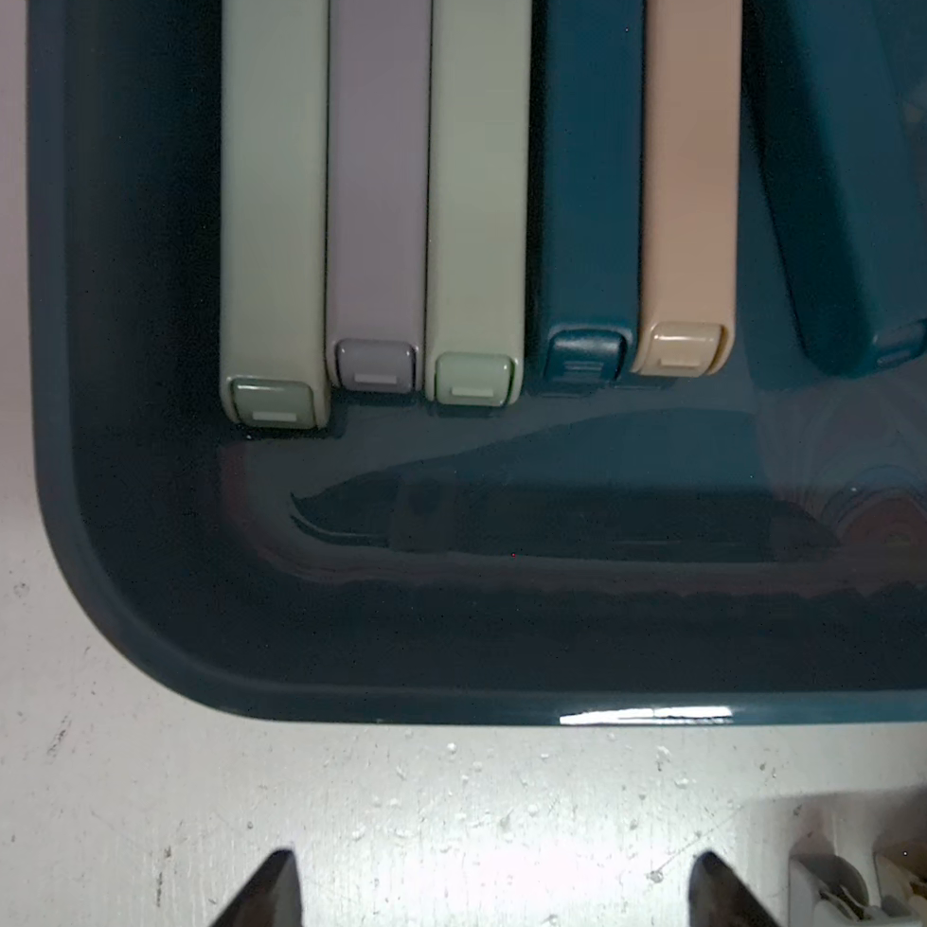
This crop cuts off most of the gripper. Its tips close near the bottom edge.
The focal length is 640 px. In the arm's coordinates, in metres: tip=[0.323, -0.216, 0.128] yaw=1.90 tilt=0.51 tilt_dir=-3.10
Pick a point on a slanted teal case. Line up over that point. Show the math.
Slanted teal case: pixel (844, 187)
Going straight down, the gripper lands at: (432, 703)
Gap right in the image ≈ 0.120 m
Gap up in the image ≈ 0.146 m
Image right, in the arm's axes = (cos(yaw), sin(yaw)) = (cos(1.90), sin(1.90)) = (-0.323, 0.946)
Image up, in the arm's axes = (-sin(yaw), cos(yaw)) = (-0.946, -0.323)
Move = gap right × image right + gap up × image up = 0.120 × (-0.323, 0.946) + 0.146 × (-0.946, -0.323) = (-0.177, 0.066) m
Target = tip + move = (0.323, -0.216) + (-0.177, 0.066) = (0.146, -0.150) m
Length of the move = √((-0.177)² + 0.066²) = 0.189 m
Lined up before moving (within 0.02 m)? 0.189 ≥ 0.02, so no
